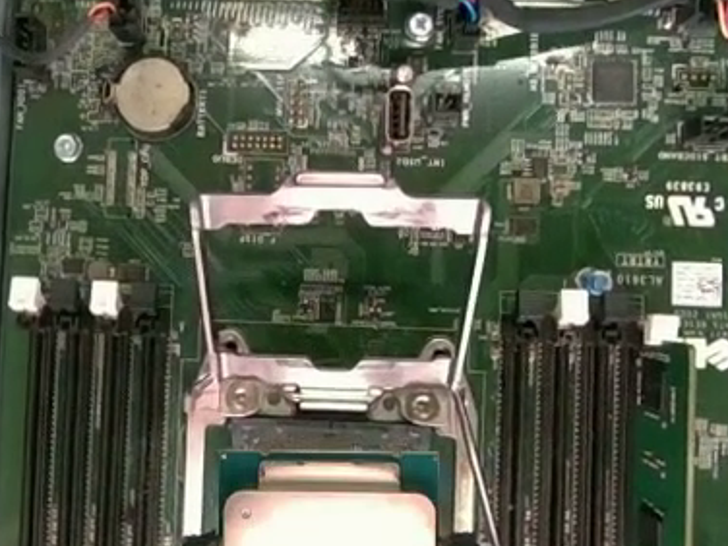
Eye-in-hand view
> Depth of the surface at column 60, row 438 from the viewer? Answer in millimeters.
198 mm.
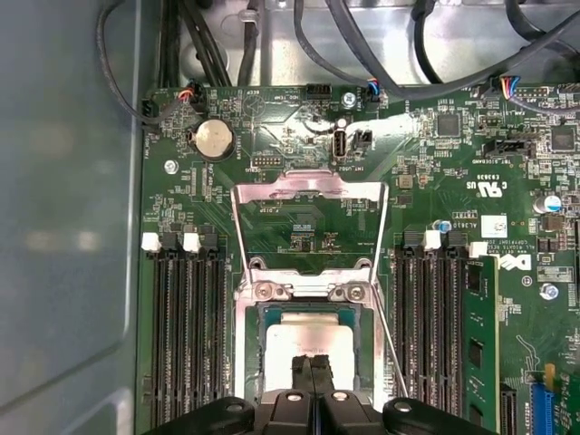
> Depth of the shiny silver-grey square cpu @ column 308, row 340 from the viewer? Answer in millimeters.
175 mm.
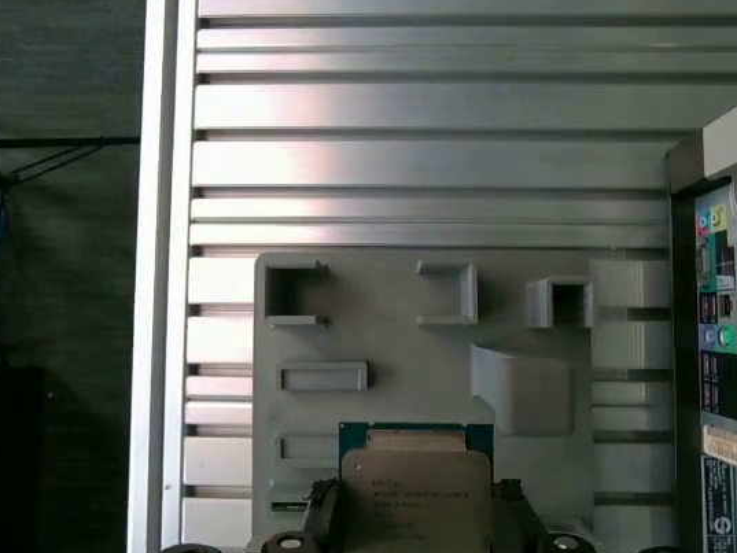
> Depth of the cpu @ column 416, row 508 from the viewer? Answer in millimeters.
151 mm.
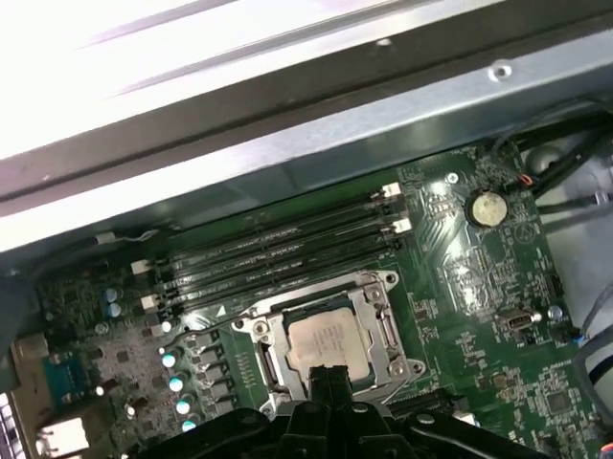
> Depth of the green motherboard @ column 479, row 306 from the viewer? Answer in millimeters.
225 mm.
